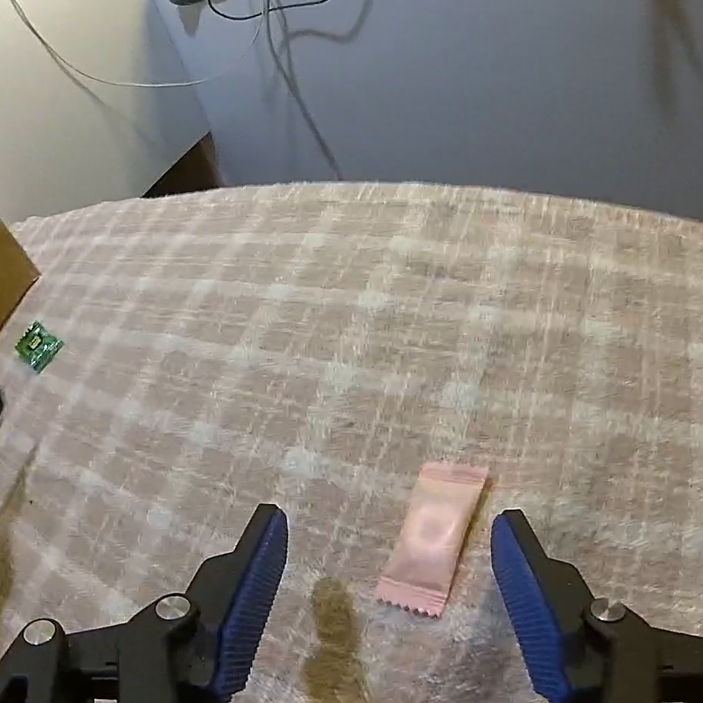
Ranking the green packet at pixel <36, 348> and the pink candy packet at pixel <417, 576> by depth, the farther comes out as the green packet.
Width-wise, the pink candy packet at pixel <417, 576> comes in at 0.8 inches.
